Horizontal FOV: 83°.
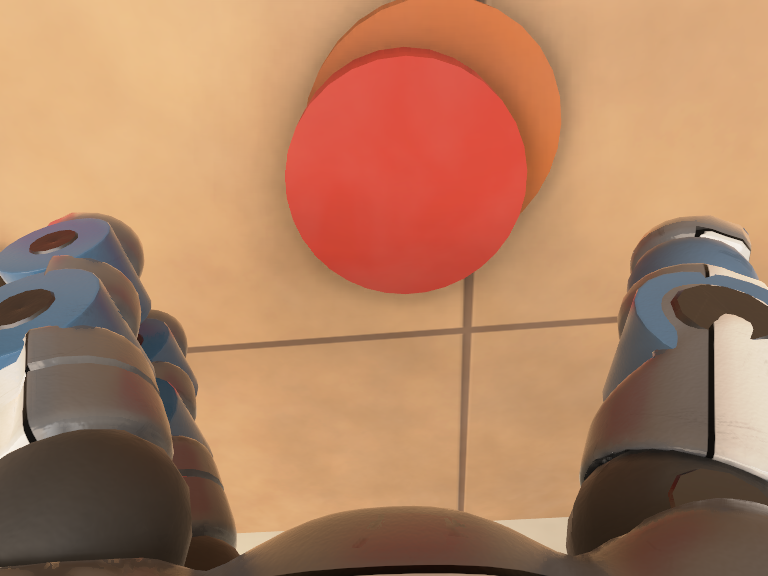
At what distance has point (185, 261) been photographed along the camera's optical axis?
0.199 m

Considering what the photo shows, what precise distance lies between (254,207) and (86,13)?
81 mm

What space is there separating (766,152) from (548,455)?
8.52 inches

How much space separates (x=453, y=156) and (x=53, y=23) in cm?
13.8

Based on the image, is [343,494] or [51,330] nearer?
[51,330]

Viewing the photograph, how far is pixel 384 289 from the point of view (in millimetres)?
173

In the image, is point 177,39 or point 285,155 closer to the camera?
point 177,39

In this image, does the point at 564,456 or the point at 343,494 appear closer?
the point at 564,456

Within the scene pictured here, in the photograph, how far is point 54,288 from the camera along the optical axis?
73 millimetres

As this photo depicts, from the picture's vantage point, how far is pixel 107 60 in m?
0.148

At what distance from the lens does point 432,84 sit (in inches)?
4.98

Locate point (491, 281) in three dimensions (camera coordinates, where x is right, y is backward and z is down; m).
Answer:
(0.051, -0.207, -0.003)

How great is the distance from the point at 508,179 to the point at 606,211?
0.067m

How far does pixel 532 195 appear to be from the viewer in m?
0.164

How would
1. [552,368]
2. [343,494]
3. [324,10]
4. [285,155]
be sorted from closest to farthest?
[324,10], [285,155], [552,368], [343,494]

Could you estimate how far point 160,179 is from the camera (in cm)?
17.4

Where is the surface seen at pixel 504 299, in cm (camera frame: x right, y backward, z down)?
(6.0, -21.4, 0.6)

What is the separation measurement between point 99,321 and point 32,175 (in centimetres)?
14.8

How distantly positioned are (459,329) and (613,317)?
79mm

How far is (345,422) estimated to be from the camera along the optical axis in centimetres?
27.5

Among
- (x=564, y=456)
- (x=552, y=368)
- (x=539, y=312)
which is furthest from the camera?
(x=564, y=456)

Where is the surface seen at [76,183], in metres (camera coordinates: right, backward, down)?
(-0.125, -0.175, -0.042)

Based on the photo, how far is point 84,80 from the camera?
0.152 meters
